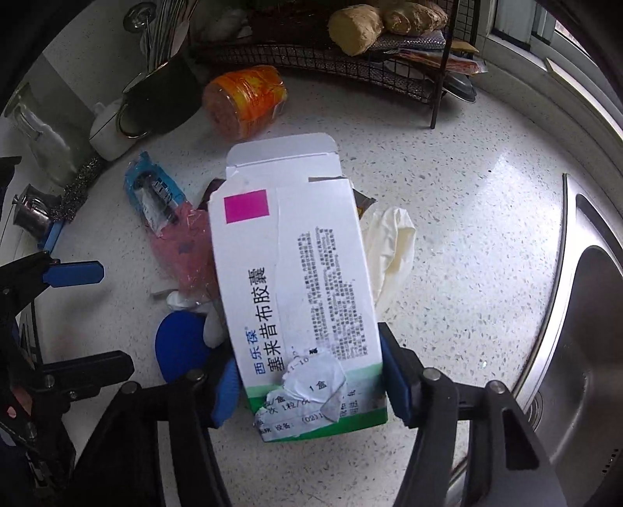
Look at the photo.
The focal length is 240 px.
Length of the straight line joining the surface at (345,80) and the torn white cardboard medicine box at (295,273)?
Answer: Roughly 22.5 cm in a straight line.
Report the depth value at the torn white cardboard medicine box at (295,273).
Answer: Depth: 8.7 cm.
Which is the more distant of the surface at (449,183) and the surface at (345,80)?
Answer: The surface at (345,80) is farther.
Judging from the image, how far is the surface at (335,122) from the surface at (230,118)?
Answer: Best guess: 8.5 cm.
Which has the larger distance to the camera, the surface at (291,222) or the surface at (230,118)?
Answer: The surface at (230,118), I'd say.
